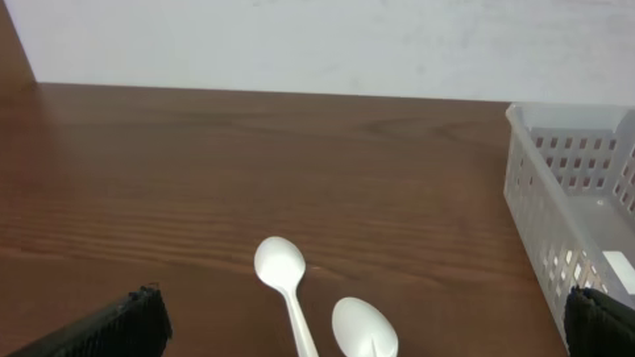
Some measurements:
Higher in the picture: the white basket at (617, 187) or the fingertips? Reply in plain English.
In the picture, the white basket at (617, 187) appears higher than the fingertips.
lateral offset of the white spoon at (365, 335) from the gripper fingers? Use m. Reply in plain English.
With respect to the gripper tips, the lateral displacement of the white spoon at (365, 335) is 0.003 m to the right.
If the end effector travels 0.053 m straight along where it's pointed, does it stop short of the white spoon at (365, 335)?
Yes.
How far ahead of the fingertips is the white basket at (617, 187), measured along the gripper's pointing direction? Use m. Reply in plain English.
The along-axis distance from the fingertips to the white basket at (617, 187) works out to 0.279 m.
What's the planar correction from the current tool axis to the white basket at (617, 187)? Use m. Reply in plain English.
The in-plane displacement from the gripper axis to the white basket at (617, 187) amounts to 0.241 m to the right and 0.128 m down.
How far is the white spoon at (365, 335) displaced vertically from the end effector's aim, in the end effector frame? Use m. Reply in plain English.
In the tool frame, the up-or-down offset from the tool line to the white spoon at (365, 335) is 0.152 m down.
